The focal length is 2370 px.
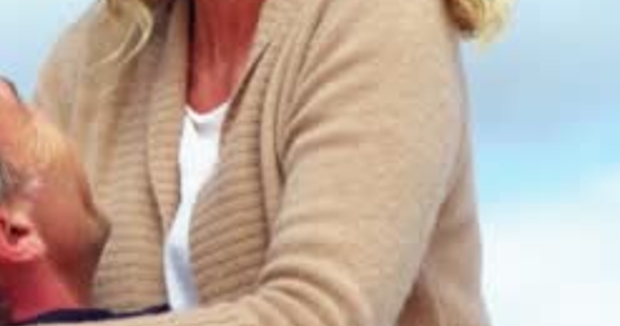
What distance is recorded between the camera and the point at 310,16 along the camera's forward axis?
334cm

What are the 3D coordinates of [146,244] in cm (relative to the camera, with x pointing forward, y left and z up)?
(349, 24, -12)

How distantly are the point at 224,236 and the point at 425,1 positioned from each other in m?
0.43

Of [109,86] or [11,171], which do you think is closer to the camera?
[11,171]

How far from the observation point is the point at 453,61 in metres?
3.27

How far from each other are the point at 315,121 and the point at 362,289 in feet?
1.03

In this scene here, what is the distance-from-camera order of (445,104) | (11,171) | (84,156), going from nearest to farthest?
(11,171) < (445,104) < (84,156)

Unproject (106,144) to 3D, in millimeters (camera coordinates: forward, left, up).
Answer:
(3727, 318, 29)

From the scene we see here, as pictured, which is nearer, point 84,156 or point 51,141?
point 51,141

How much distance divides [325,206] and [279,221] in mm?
75

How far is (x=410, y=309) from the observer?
3349 mm

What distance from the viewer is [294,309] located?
2.87m

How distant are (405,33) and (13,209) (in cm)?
73

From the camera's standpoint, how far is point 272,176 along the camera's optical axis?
326 cm

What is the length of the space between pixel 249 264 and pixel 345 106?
300mm

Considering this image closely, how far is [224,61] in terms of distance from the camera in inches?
143

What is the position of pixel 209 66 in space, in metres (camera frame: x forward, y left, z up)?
(3.67, 0.15, 0.15)

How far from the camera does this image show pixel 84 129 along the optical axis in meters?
3.81

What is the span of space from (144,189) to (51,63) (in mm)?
554

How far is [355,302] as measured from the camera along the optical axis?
2.92 m

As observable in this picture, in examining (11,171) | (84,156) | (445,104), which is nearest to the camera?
(11,171)

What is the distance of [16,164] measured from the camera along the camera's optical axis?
271cm

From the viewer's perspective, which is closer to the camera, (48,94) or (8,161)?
(8,161)
